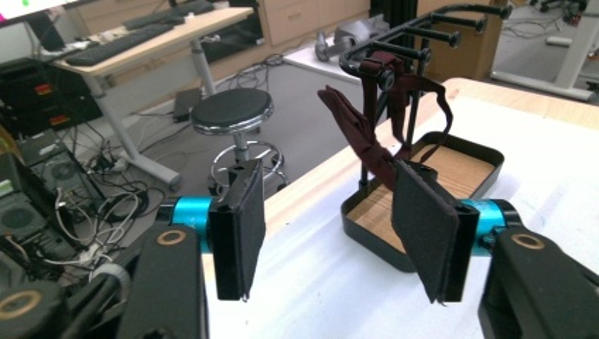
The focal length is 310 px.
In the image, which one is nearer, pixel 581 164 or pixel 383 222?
pixel 383 222

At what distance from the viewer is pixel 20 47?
2.045 metres

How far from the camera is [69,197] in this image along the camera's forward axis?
1.314 m

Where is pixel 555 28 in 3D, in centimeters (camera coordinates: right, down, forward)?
(210.1, -115.5, 249.9)

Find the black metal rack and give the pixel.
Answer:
(424, 27)

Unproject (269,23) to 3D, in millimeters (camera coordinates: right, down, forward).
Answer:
(-264, -1264, 2638)

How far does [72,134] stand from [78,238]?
1.208 metres

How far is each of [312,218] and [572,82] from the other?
7.066ft

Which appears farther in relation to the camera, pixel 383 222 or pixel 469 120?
pixel 469 120

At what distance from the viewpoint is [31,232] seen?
1.111 m

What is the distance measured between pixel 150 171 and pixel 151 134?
1.808 feet

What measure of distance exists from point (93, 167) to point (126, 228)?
55.7 centimetres

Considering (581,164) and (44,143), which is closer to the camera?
(581,164)

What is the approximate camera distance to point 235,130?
3.506 feet

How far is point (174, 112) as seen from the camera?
7.052 feet

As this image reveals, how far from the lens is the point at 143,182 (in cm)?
157.1

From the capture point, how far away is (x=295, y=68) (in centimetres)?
259.3

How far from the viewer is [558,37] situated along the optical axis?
7.710ft
